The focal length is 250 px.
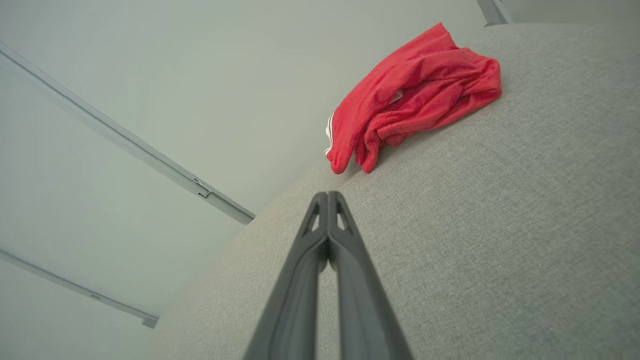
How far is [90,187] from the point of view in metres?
0.823

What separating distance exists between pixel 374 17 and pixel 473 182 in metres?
0.545

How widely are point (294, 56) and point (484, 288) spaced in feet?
2.086

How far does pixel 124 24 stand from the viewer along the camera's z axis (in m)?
0.584

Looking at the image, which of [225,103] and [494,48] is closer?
[494,48]

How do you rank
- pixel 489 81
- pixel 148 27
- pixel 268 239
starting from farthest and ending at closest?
pixel 148 27 → pixel 268 239 → pixel 489 81

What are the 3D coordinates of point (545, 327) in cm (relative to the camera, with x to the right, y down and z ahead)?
(12.8, 8.5, 13.3)

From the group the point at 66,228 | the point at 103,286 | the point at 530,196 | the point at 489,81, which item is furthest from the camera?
the point at 103,286

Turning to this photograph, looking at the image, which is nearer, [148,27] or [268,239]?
[268,239]

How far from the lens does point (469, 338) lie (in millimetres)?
154

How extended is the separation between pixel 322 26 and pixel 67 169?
0.930 m

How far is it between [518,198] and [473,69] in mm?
145

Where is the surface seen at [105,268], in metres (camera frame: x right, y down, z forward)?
(-0.924, 0.388, 1.027)

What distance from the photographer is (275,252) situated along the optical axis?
360mm

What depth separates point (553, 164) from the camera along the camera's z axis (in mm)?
174

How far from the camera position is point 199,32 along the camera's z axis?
1.968ft

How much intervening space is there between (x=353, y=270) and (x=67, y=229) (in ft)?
4.251

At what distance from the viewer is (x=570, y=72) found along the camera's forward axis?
0.683 ft

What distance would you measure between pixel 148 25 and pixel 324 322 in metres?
0.758

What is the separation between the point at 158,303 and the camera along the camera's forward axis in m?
1.186

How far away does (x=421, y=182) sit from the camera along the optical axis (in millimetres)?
246

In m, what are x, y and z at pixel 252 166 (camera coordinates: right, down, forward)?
(-0.223, -0.040, 0.817)

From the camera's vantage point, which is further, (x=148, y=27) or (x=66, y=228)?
(x=66, y=228)
